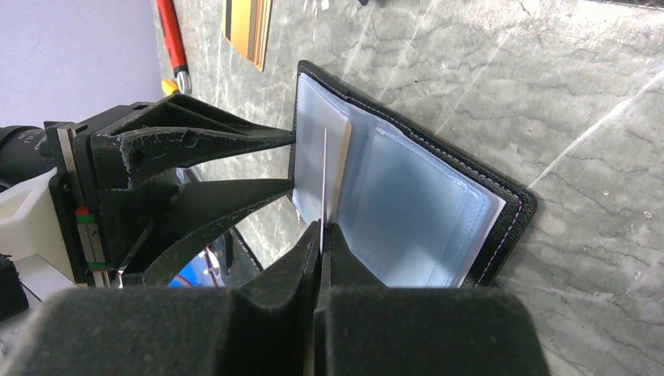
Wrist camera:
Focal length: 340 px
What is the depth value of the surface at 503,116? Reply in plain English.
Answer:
The camera is separated from the surface at 503,116 by 4.6 in.
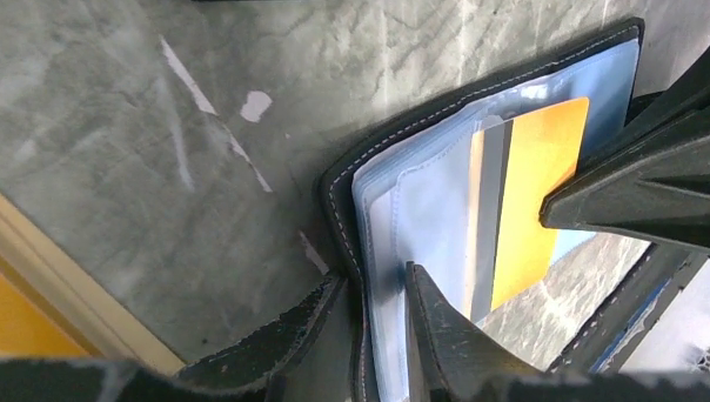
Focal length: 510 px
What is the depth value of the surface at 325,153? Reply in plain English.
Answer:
The camera is separated from the surface at 325,153 by 5.1 in.
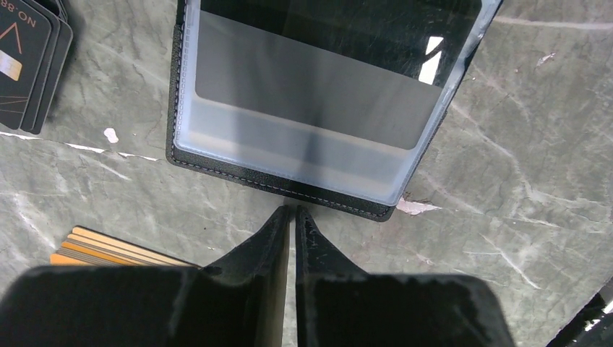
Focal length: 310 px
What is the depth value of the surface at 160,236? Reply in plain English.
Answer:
The camera is separated from the surface at 160,236 by 6.5 in.
